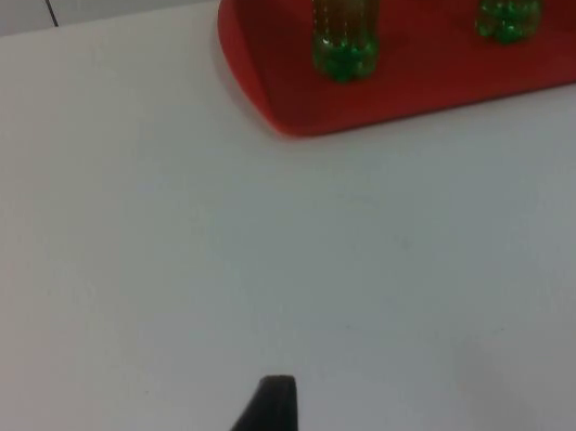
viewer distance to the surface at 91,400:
43.2 centimeters
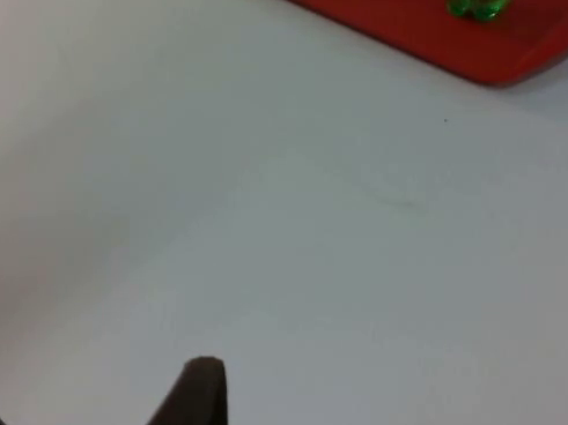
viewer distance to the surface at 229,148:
56.1 centimeters
